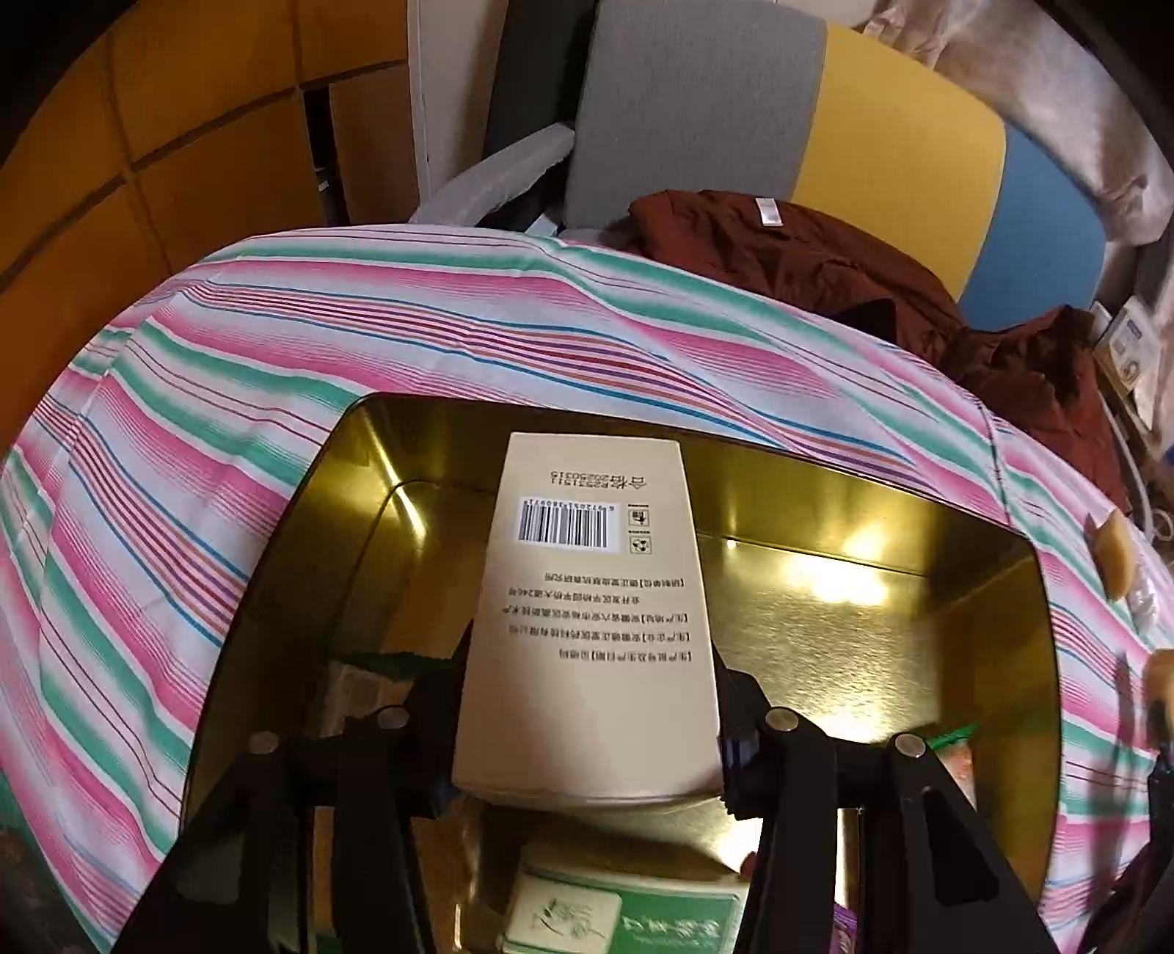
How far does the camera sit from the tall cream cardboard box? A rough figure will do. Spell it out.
Nine centimetres
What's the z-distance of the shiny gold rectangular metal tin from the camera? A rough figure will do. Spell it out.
Fifteen centimetres
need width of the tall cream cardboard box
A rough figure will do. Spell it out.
Five centimetres
